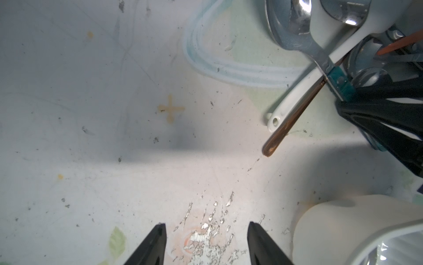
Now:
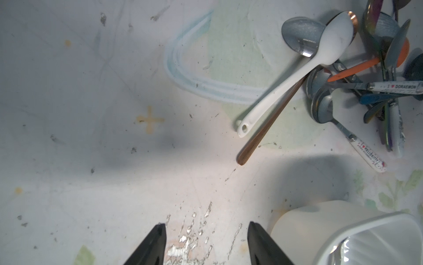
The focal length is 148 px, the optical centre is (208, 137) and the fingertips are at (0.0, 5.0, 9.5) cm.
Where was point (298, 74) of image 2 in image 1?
[341, 50]
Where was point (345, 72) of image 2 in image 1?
[403, 40]
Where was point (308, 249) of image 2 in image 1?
[341, 248]
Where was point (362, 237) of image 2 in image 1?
[410, 239]
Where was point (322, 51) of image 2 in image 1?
[373, 16]
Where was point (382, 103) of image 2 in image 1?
out of view
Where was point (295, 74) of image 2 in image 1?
[337, 50]
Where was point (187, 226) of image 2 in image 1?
[208, 214]
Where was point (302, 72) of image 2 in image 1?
[347, 46]
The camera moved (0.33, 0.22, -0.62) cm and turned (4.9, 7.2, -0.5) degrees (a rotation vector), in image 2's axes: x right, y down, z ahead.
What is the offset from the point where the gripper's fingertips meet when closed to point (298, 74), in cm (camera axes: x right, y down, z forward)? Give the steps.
In image 1: (341, 50)
Lens distortion: small
Corrected for the turn = (341, 50) rotated by (-4.9, -7.2, 0.5) degrees = (307, 74)
Shift in x = 307 - 298 = 9 px, too small to triangulate
Estimated depth ≈ 16.7 cm
Right of the camera ≈ 10.2 cm
Down from the camera ≈ -6.7 cm
From the fingertips = (right, down, depth) - fingertips = (10.2, -6.7, 16.7) - (0.0, 5.0, 9.5) = (10.2, -11.7, 7.2) cm
Between the fingers? no
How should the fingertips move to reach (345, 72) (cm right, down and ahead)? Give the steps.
In image 1: (403, 40)
Lens distortion: small
Corrected for the turn = (403, 40) rotated by (-4.9, -7.2, 0.5) degrees = (353, 70)
Shift in x = 353 - 345 = 8 px, too small to triangulate
Estimated depth ≈ 17.9 cm
Right of the camera ≈ 16.6 cm
Down from the camera ≈ -7.5 cm
From the fingertips = (right, down, depth) - fingertips = (16.6, -7.5, 17.9) - (0.0, 5.0, 9.5) = (16.6, -12.5, 8.4) cm
Between the fingers? no
